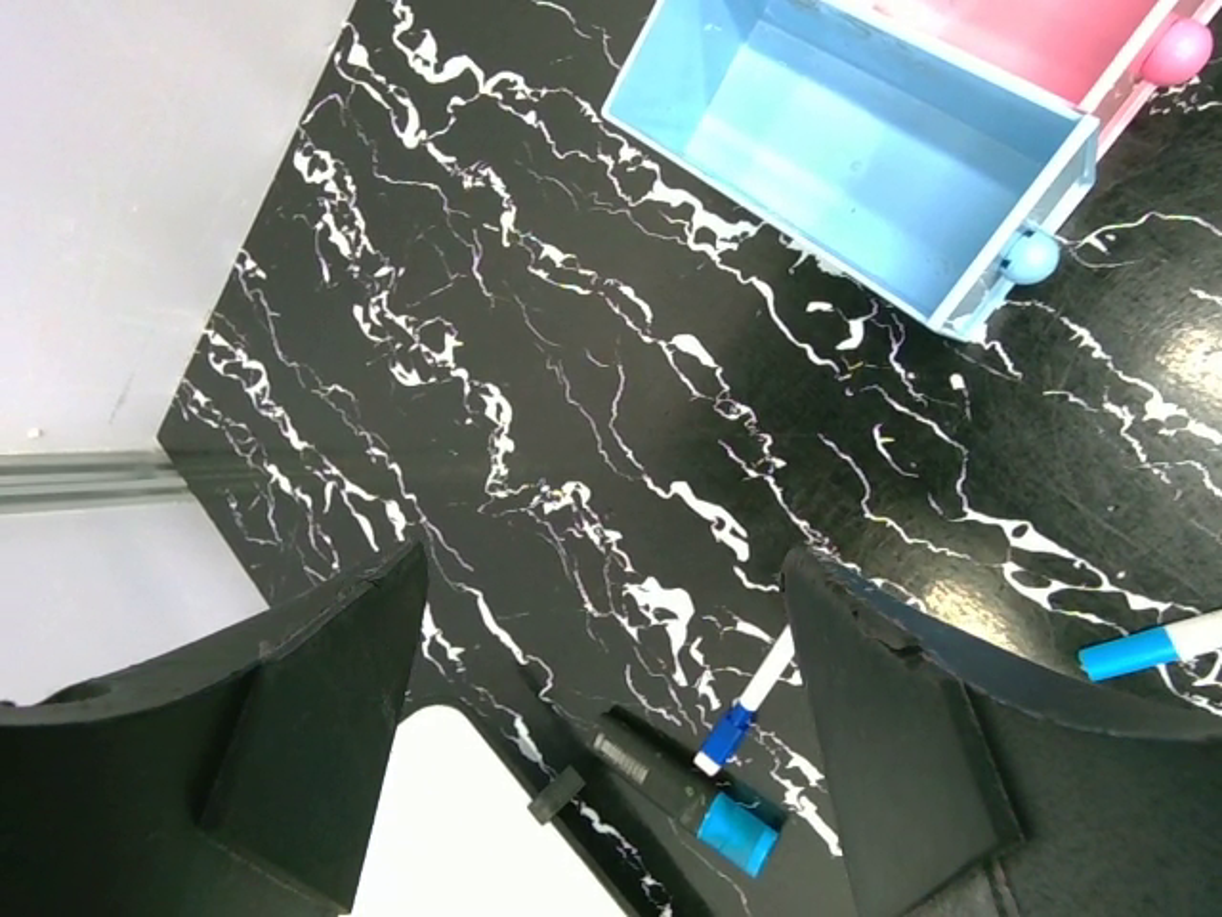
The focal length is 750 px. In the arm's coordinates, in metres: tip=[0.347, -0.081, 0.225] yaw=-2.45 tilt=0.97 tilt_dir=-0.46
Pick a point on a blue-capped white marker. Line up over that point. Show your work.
Blue-capped white marker: at (1190, 639)
Where the gripper would land: (849, 508)
Offset right in the image ≈ 0.123 m
Offset up in the image ≈ -0.042 m
Image right, in the arm's axes = (cos(yaw), sin(yaw)) = (cos(-2.45), sin(-2.45)) = (-0.770, -0.638)
Image up, in the arm's axes = (-sin(yaw), cos(yaw)) = (0.638, -0.770)
Move = offset right × image right + offset up × image up = 0.123 × (-0.770, -0.638) + (-0.042) × (0.638, -0.770) = (-0.122, -0.046) m
New position = tip + move = (0.347, -0.081) + (-0.122, -0.046) = (0.225, -0.127) m
Length of the move = √((-0.122)² + (-0.046)²) = 0.130 m
Lined up before moving (within 0.02 m)? 0.130 ≥ 0.02, so no
